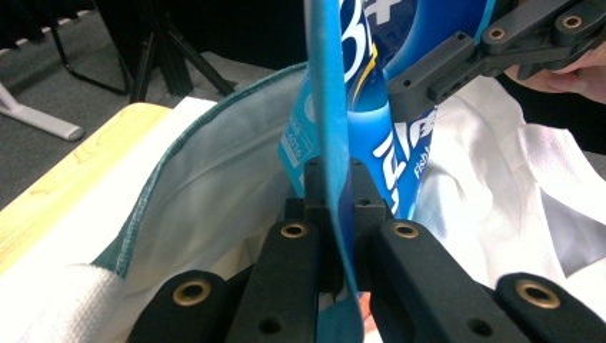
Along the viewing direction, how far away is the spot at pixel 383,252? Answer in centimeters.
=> 6.8 centimeters
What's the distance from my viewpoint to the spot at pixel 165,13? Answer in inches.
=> 45.2 inches
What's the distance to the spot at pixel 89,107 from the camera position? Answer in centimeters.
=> 134.3 centimeters
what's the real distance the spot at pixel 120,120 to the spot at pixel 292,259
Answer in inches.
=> 16.0 inches
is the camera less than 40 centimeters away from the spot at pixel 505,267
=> yep
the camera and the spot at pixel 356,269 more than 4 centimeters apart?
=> yep
